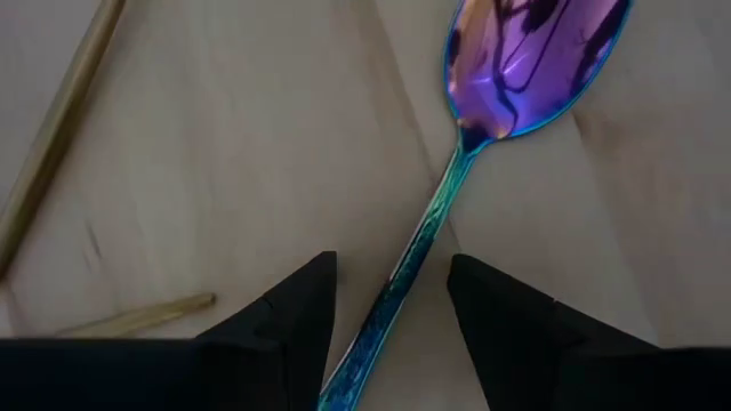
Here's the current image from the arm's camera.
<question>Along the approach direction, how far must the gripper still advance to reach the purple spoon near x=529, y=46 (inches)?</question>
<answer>~0.6 inches.</answer>
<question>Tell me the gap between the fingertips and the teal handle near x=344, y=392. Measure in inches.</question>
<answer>~1.5 inches.</answer>
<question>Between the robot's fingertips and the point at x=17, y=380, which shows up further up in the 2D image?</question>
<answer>The robot's fingertips.</answer>
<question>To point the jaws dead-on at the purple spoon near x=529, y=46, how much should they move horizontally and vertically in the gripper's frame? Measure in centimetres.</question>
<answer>Right 3.5 centimetres / up 6.3 centimetres.</answer>
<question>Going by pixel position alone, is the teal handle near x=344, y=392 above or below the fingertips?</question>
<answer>Below.</answer>
